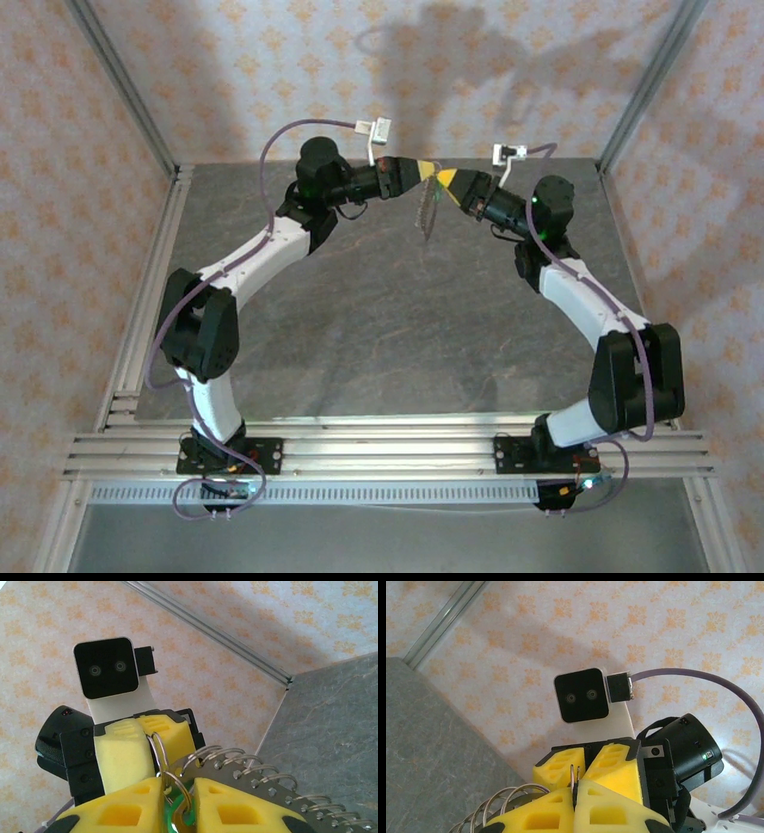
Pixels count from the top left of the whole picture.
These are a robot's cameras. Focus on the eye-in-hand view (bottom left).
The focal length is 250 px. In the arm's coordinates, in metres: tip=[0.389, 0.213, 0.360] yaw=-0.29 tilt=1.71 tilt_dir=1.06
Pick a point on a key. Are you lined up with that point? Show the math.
Key: at (177, 823)
Where the gripper would land, going straight down: (180, 788)
Error right in the picture ≈ -0.010 m
Error up in the picture ≈ -0.005 m
Picture right, in the arm's axes = (cos(yaw), sin(yaw)) = (cos(-0.29), sin(-0.29)) = (0.958, -0.286)
Picture up, in the arm's axes = (-sin(yaw), cos(yaw)) = (0.286, 0.958)
Move = error right × picture right + error up × picture up = -0.010 × (0.958, -0.286) + (-0.005) × (0.286, 0.958) = (-0.011, -0.002) m
Goal = tip + move = (0.389, 0.213) + (-0.011, -0.002) = (0.378, 0.211) m
Length of the move = √((-0.011)² + (-0.002)²) = 0.011 m
Lined up (within 0.02 m)? 0.011 < 0.02, so yes
